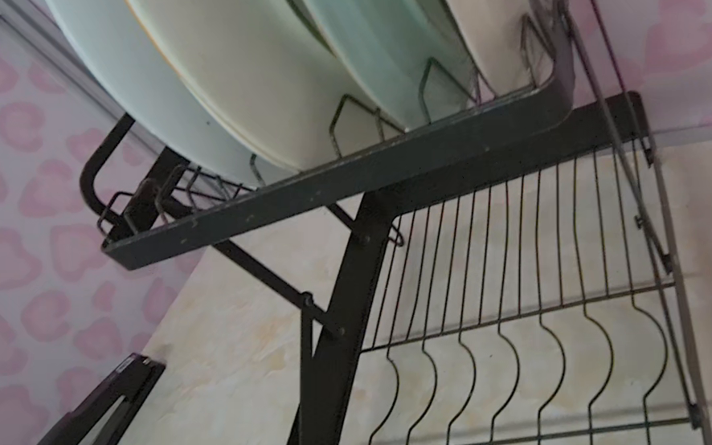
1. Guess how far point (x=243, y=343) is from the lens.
Around 65.5 centimeters.
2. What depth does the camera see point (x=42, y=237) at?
Around 80.0 centimeters.
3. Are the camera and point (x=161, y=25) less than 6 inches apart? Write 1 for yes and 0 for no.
0
